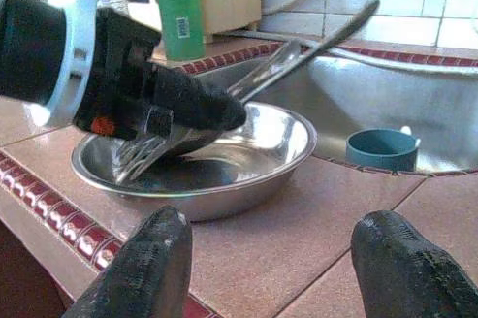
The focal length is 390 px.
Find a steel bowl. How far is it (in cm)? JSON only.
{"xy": [213, 172], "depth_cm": 27.1}
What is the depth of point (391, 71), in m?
0.53
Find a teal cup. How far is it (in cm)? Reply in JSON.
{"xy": [382, 147], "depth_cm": 47.9}
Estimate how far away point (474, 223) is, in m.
0.20
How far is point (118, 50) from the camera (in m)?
0.18
